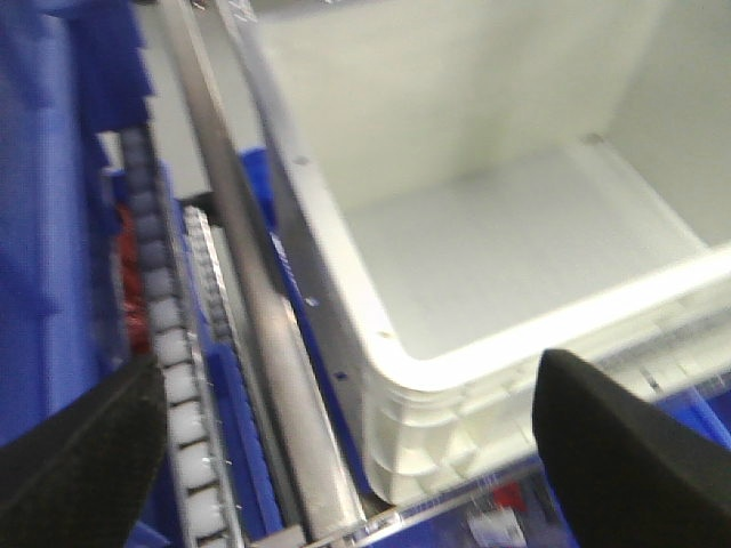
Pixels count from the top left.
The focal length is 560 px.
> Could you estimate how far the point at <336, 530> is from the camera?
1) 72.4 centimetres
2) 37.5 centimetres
2
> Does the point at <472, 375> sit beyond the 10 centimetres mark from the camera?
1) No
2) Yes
2
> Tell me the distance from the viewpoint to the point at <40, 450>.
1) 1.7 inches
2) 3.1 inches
2
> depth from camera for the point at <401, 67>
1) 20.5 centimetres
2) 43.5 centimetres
2
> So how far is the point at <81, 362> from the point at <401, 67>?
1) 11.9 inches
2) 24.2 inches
1
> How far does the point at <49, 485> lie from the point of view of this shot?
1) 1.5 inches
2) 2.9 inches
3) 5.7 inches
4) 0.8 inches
2
